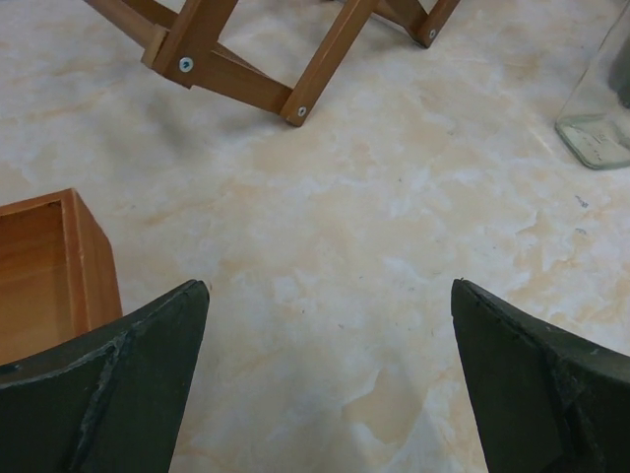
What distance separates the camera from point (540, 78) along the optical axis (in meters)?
0.349

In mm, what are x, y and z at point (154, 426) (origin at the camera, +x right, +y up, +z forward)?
(-40, -47, 105)

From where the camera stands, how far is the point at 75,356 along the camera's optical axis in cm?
8.3

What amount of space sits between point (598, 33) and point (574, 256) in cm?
27.6

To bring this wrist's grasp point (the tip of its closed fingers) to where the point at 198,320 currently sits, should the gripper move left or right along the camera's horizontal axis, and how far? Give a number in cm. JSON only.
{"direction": "left", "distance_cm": 4.2}

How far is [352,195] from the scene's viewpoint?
0.271 meters

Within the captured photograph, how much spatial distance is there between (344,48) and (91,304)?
0.725ft

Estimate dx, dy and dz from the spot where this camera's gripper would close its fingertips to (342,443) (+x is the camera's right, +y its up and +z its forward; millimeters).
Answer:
(8, -73, 39)

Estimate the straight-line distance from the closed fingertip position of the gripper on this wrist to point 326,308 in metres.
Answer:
0.078

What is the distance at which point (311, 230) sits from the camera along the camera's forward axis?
0.837ft

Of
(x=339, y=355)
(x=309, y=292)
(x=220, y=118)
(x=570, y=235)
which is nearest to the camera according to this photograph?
(x=339, y=355)

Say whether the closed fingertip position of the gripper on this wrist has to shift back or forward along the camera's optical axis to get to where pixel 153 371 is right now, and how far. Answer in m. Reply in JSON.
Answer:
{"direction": "back", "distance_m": 0.046}

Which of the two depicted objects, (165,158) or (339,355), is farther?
(165,158)

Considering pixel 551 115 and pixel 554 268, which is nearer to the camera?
pixel 554 268

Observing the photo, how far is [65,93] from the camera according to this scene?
1.071ft

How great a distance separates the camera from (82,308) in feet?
0.561

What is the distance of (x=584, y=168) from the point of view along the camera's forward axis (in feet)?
0.946

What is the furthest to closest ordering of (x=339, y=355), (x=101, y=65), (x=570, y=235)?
(x=101, y=65) → (x=570, y=235) → (x=339, y=355)

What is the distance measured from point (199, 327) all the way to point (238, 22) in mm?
337

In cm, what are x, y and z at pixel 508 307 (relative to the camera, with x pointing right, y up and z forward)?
(5.2, -1.9, 11.3)

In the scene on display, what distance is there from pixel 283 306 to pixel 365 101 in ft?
0.593

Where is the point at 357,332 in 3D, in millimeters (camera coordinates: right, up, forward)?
(22, -49, 218)

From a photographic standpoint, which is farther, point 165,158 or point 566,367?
point 165,158

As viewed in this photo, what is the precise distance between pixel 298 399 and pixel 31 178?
22.2 cm

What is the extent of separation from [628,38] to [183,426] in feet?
1.042

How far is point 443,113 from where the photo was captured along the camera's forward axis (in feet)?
1.049

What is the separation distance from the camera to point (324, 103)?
1.062 ft
